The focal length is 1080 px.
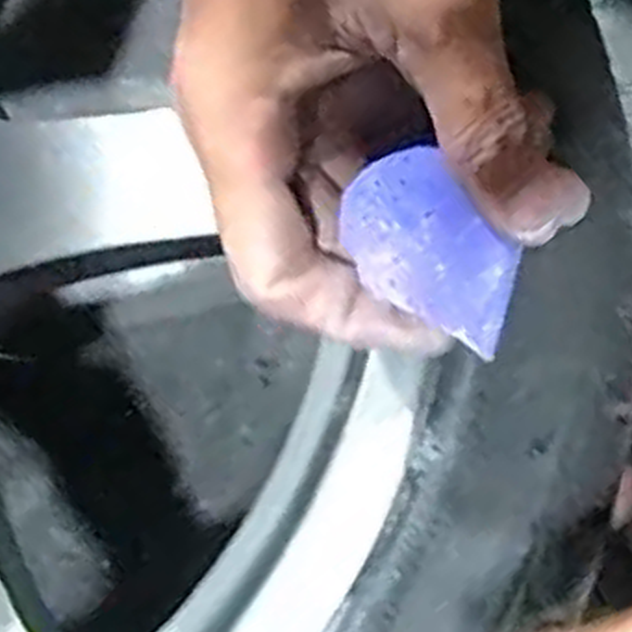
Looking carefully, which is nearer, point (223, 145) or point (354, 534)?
point (223, 145)

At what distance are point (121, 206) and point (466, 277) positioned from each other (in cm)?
14.2

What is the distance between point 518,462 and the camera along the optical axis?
13.06 inches

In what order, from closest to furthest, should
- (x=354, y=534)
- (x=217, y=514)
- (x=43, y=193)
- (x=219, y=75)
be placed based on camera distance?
1. (x=219, y=75)
2. (x=354, y=534)
3. (x=43, y=193)
4. (x=217, y=514)

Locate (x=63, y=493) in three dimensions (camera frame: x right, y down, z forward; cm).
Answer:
(-12.2, 8.6, 55.1)

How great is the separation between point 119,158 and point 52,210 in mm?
29

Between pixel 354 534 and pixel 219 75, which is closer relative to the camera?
pixel 219 75

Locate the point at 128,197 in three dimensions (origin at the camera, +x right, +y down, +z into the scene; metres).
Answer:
(-0.059, -0.038, 0.352)

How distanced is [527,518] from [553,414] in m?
0.033

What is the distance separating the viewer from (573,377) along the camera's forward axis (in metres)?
0.340

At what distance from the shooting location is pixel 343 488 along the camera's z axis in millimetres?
326

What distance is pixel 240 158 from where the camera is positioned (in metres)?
0.241

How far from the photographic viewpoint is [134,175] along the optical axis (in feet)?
1.155

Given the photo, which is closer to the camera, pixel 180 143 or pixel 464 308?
pixel 464 308

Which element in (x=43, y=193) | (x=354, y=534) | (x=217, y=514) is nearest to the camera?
(x=354, y=534)

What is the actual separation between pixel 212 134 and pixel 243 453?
30.4 centimetres

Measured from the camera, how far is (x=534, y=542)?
0.325 meters

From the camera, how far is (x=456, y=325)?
249 mm

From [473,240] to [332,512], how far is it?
0.107 m

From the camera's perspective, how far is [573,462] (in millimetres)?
333

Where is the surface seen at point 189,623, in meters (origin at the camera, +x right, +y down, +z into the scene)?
(-0.039, 0.096, 0.353)

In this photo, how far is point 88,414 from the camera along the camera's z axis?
558 millimetres

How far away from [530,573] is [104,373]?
29.3 cm
